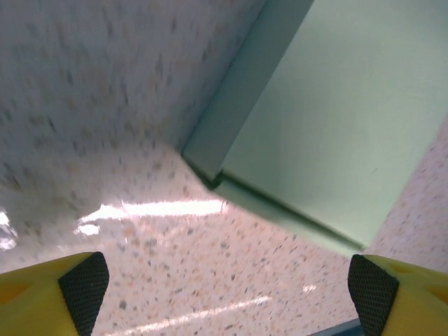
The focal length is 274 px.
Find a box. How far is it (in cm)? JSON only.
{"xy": [328, 126], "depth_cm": 10.6}
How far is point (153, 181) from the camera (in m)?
0.123
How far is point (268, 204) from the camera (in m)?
0.105
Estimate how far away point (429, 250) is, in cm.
26.4
